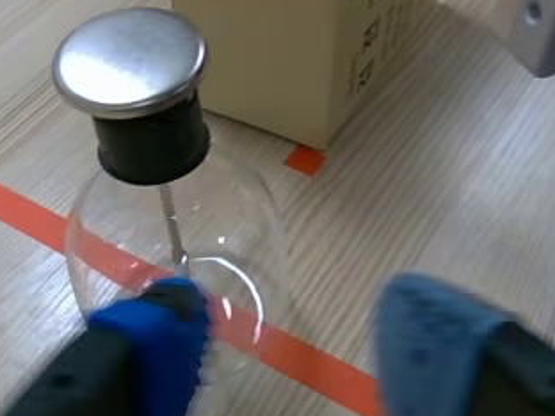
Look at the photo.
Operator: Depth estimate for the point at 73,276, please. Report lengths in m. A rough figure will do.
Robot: Roughly 0.27 m.
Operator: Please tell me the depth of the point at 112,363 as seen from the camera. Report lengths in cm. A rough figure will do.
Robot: Close to 10 cm.
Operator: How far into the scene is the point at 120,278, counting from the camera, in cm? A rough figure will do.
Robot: Estimated at 26 cm.
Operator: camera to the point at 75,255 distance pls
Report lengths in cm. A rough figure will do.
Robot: Approximately 27 cm.
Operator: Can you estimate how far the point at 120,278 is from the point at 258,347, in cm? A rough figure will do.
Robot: roughly 8 cm
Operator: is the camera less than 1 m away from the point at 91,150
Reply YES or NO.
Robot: YES
